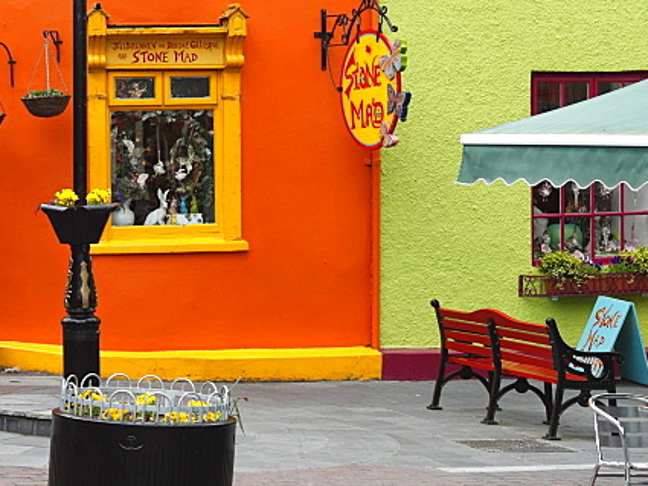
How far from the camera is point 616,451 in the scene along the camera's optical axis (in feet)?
38.9

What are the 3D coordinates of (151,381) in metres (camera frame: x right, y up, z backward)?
(-1.50, -1.20, -15.49)

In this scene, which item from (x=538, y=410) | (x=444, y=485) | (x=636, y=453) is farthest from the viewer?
(x=538, y=410)

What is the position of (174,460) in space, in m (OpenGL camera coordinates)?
(-0.82, -1.19, -9.78)

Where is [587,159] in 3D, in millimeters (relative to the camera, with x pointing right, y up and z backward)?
(1445, 460, -9724)

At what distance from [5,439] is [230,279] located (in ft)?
15.1

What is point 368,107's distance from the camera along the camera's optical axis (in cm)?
1643

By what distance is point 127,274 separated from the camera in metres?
17.0

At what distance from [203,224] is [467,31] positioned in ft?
10.8

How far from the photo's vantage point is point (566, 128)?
10131 mm

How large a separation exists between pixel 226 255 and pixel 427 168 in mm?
2204

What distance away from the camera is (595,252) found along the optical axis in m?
18.4

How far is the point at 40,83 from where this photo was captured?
17141 millimetres

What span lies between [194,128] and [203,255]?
1242 millimetres

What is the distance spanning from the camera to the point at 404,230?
17545mm

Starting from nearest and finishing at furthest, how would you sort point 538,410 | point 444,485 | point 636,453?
1. point 636,453
2. point 444,485
3. point 538,410

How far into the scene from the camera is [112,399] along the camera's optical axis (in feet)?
32.5

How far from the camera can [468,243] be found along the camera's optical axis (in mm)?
17772

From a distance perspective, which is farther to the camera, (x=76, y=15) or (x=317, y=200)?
(x=317, y=200)

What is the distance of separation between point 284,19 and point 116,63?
1.68 m

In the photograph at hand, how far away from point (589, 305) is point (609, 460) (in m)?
8.00

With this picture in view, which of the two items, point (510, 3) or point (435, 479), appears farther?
point (510, 3)
